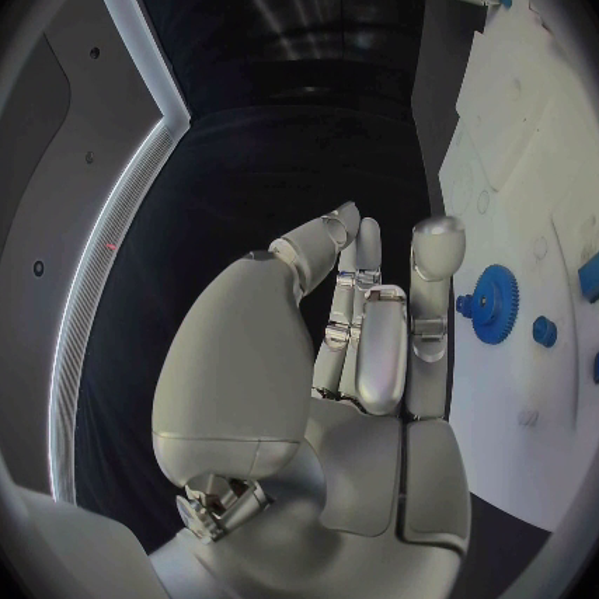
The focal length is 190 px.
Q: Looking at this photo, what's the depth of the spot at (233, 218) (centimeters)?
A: 77.3 cm.
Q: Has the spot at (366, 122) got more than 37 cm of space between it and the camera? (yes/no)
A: Yes.
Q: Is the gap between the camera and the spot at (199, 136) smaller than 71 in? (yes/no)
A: Yes.
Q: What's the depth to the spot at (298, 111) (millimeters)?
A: 902 mm.
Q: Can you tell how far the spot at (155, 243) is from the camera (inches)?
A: 33.6 in.
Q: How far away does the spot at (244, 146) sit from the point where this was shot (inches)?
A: 35.6 in.
